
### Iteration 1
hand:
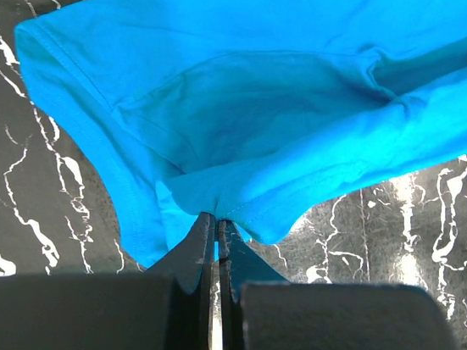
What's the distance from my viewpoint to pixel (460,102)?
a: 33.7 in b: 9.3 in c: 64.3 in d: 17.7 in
b
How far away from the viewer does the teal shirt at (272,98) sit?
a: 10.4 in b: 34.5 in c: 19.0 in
a
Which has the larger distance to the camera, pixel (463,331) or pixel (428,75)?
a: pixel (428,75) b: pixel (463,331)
b
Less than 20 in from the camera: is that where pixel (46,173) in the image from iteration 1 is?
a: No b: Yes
b

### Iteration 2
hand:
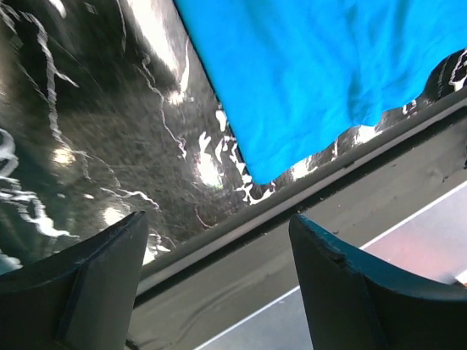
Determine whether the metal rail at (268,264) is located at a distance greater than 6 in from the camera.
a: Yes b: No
a

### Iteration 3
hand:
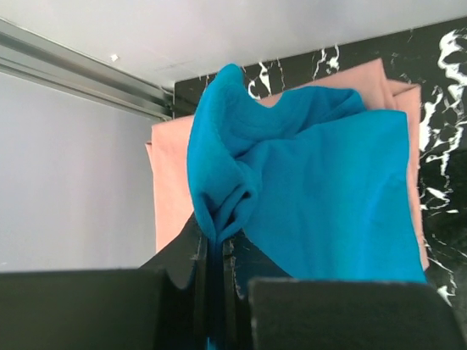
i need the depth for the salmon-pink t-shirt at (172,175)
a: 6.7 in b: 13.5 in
b
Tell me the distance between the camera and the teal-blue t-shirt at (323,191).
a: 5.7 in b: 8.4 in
b
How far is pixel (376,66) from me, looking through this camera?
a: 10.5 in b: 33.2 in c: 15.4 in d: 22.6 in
a
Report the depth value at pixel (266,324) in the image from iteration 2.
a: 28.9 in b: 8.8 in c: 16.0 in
c
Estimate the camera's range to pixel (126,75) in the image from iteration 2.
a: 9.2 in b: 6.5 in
b
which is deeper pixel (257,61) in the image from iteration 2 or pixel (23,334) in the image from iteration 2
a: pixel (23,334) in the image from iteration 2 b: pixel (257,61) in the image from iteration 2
b
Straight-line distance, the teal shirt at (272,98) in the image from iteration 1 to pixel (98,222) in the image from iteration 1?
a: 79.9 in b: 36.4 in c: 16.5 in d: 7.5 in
d
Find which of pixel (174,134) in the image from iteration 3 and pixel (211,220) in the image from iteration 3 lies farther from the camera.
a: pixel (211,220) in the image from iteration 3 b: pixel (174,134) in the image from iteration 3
b
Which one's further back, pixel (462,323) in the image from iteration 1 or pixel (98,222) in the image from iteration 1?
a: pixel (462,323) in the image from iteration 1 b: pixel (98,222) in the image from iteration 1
a
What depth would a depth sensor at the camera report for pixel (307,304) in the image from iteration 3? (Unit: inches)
1.3 in.
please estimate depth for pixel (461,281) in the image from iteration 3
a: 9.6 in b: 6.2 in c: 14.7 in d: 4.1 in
a
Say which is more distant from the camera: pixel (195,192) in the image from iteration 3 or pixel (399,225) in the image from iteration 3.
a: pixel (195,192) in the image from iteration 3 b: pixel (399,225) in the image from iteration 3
b
